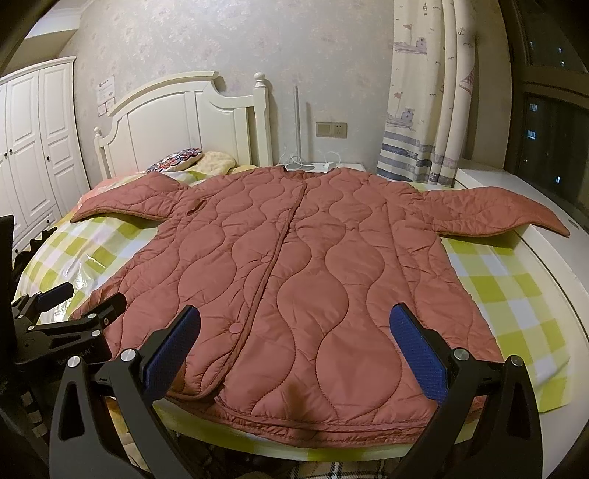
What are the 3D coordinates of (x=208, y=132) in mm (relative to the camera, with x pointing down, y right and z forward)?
(-663, -527, 1180)

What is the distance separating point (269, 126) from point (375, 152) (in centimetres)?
62.6

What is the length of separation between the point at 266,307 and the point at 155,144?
1.560m

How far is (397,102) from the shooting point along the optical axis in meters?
0.779

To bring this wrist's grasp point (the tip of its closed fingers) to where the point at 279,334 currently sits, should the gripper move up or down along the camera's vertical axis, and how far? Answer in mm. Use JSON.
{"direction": "down", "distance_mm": 48}

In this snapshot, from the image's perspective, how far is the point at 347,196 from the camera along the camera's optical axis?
17.63 inches

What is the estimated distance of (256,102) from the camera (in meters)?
1.045

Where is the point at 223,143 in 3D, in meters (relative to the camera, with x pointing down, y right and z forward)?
(-0.592, -0.432, 1.216)

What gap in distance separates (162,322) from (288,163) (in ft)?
3.955

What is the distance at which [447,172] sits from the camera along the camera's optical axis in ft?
1.787

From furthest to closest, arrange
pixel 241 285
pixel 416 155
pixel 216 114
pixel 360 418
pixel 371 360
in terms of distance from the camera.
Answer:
pixel 216 114 > pixel 416 155 > pixel 241 285 > pixel 371 360 > pixel 360 418

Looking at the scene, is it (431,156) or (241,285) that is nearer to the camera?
(241,285)

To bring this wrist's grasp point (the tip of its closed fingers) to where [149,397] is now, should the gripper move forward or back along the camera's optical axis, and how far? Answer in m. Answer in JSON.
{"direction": "back", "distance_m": 0.079}

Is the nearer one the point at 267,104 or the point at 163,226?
the point at 163,226

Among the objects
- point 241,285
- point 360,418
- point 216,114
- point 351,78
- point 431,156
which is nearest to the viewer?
point 360,418

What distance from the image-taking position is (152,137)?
1208 mm

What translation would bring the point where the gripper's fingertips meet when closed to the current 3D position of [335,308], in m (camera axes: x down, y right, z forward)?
(0.031, 0.040, 0.095)

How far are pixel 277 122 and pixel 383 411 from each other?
1.320 m

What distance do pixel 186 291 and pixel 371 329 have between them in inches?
8.65

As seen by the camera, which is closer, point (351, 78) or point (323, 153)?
point (351, 78)

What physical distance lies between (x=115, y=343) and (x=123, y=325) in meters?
0.028

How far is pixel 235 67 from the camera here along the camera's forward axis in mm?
982

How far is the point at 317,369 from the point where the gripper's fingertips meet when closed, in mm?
81

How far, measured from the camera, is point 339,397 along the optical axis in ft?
0.484

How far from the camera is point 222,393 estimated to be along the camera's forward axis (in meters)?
0.152

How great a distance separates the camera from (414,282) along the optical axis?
24.7cm

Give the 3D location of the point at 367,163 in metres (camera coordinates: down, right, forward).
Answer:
(-0.468, 0.417, 1.231)
